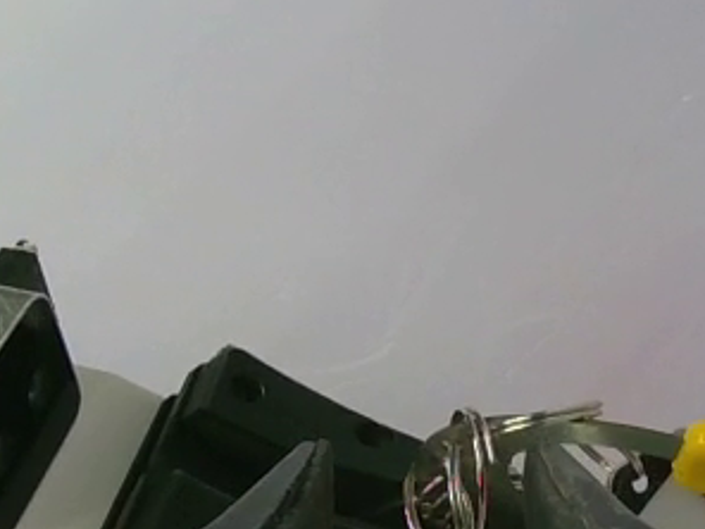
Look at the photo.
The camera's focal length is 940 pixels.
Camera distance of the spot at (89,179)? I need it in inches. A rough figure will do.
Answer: I'd say 30 in.
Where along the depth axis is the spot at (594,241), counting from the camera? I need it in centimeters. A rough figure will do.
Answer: The camera is 84 cm from the spot at (594,241).
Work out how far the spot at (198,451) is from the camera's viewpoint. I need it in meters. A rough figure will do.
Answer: About 0.22 m from the camera.
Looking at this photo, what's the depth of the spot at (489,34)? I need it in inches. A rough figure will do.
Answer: About 32 in.
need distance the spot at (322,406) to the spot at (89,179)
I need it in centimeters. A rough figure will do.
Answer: I get 59 cm.
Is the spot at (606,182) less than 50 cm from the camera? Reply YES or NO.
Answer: NO
